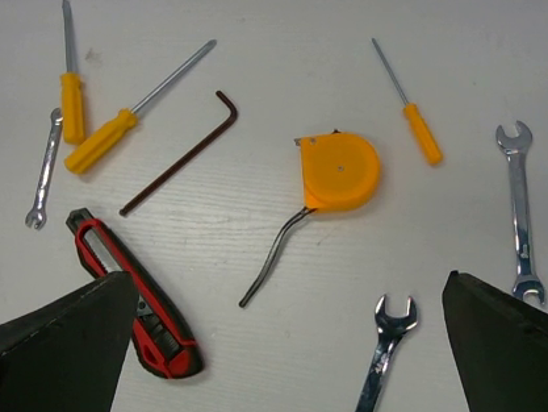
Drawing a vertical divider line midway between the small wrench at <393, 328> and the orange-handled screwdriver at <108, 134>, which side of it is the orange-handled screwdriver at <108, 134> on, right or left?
left
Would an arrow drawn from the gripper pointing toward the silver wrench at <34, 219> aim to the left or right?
left
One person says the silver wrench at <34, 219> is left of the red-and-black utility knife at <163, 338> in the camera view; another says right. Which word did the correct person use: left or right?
left
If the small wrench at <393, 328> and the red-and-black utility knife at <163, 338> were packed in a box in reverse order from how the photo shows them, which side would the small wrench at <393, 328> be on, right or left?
left
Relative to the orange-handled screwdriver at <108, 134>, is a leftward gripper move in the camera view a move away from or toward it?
toward
